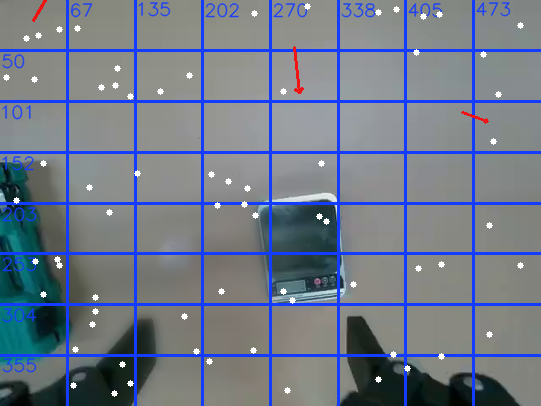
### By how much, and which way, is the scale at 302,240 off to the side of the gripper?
6.2 centimeters to the right

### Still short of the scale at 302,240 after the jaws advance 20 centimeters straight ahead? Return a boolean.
true

